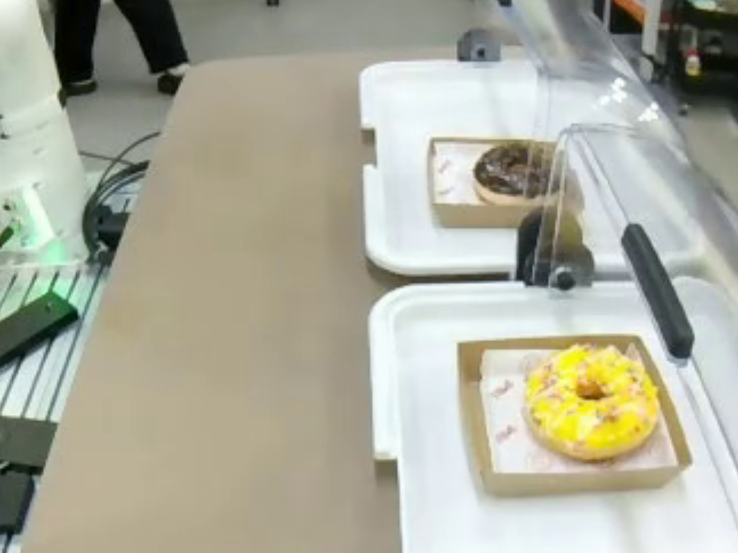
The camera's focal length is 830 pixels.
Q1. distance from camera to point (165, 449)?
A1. Around 57.4 cm.

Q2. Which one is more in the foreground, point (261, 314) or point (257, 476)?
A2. Point (257, 476).

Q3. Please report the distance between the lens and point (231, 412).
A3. Around 60.4 cm.

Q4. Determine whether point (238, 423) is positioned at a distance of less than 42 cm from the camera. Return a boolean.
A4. False

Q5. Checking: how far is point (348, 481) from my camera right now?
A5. Around 54.6 cm.

